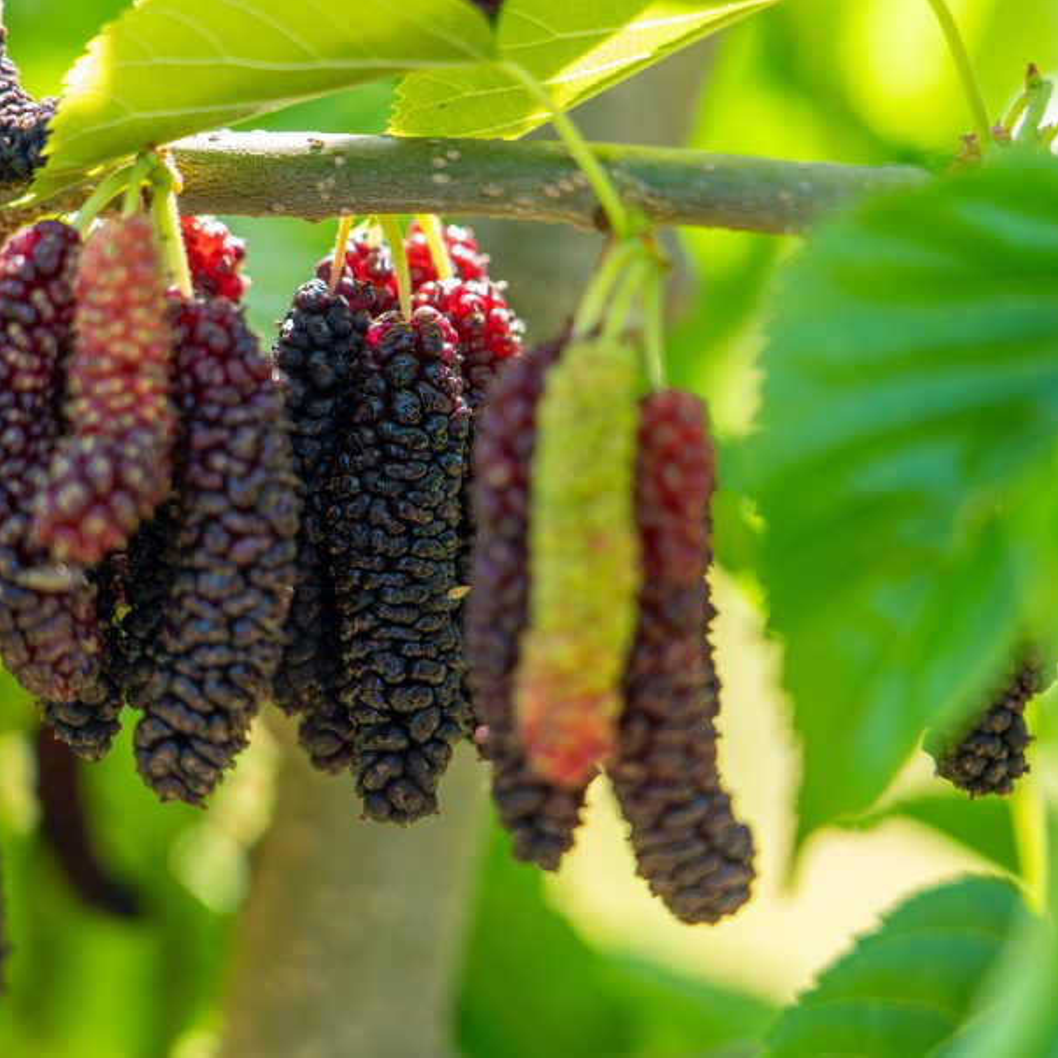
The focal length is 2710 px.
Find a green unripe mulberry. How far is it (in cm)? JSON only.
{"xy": [579, 562], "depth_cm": 20.5}
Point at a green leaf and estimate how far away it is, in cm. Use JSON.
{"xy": [925, 441], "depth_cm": 20.8}
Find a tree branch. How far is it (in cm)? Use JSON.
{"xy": [507, 181], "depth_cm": 25.3}
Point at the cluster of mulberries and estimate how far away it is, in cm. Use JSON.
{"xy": [125, 492], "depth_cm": 22.2}
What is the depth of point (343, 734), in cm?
25.2
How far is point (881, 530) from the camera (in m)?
0.209
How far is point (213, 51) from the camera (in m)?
0.231
